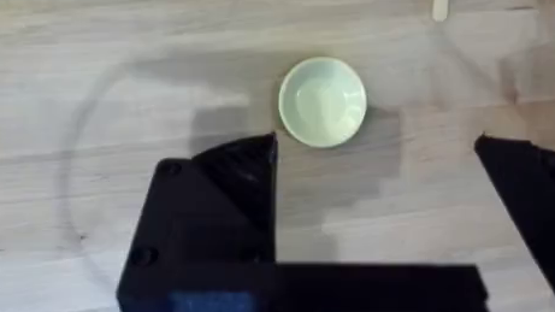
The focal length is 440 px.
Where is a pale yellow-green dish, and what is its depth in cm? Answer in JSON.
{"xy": [323, 102], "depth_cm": 39.8}
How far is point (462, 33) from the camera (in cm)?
41.8
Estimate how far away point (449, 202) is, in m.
0.420
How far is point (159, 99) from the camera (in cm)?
38.5
